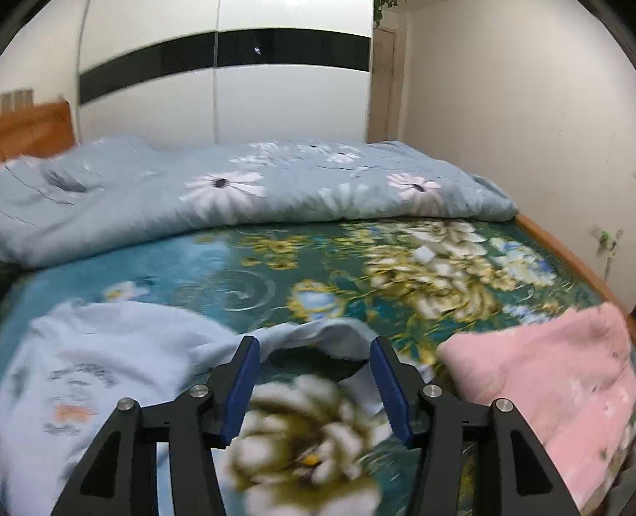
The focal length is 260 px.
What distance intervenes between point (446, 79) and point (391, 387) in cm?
297.1

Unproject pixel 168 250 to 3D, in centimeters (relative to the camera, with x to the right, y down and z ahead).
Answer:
(-28.7, -1.8, 43.7)

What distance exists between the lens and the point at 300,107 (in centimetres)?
148.3

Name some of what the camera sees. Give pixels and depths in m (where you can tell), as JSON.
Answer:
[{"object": "floral duvet", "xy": [230, 197], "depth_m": 0.484}, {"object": "pink garment", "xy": [556, 365]}]

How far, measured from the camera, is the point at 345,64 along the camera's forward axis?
53.69 inches

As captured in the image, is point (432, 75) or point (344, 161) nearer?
point (344, 161)

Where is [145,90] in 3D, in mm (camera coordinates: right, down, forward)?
(-1083, -1104, 1105)

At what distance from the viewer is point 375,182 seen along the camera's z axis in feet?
1.858

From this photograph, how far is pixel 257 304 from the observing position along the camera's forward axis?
331 millimetres

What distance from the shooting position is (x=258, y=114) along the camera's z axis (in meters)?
1.441

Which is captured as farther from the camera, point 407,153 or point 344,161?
point 407,153

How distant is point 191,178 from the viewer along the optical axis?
575 mm

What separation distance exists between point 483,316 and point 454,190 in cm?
37.7

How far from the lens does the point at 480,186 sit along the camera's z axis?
0.668 m

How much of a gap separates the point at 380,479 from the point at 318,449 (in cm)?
6.1

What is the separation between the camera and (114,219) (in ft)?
1.445

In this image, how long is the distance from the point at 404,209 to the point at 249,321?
413mm
